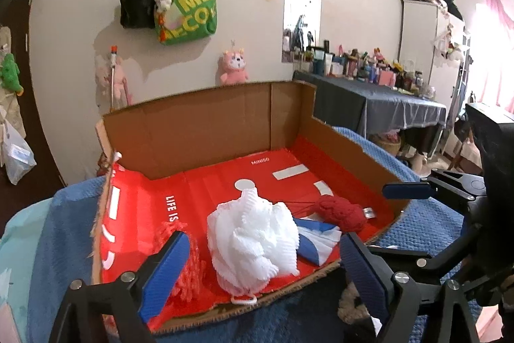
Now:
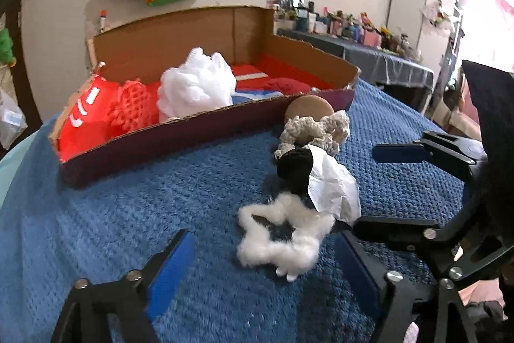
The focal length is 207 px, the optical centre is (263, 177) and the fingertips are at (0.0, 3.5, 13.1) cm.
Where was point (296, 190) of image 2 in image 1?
out of view
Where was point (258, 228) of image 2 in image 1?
out of view
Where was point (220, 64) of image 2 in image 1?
[282, 213]
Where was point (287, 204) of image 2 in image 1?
out of view
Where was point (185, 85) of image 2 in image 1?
[250, 258]
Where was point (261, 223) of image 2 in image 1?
out of view
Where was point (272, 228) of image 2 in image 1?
out of view
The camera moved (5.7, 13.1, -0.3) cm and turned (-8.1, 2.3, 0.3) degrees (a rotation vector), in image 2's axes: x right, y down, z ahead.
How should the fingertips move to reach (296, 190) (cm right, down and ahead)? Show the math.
Same point in image 1: out of view, so can't triangulate
Depth by eye ≈ 14.8 cm
Right of the camera = (x - centre x) · depth / focal length = (296 - 263) · 14.8 / 207 = 2.4 cm
Down from the camera = (y - centre y) · depth / focal length = (190 - 177) · 14.8 / 207 = 0.9 cm
Offset = (right, down, depth) - fingertips = (2.4, 0.9, 14.8) - (0.0, 3.5, 13.1) = (2.4, -2.6, 1.7) cm
Is that point where the fingertips would close? no
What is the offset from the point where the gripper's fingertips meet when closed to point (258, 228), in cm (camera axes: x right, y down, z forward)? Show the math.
Same point in image 1: out of view, so can't triangulate
Depth by eye ≈ 13.1 cm
Right of the camera = (x - centre x) · depth / focal length = (258 - 263) · 13.1 / 207 = -0.3 cm
Down from the camera = (y - centre y) · depth / focal length = (228 - 177) · 13.1 / 207 = 3.2 cm
Offset = (right, down, depth) - fingertips = (-0.3, 3.2, 13.1) - (0.0, 3.5, 13.1) = (-0.3, -0.3, 0.0) cm
Is that point where the fingertips would close? yes
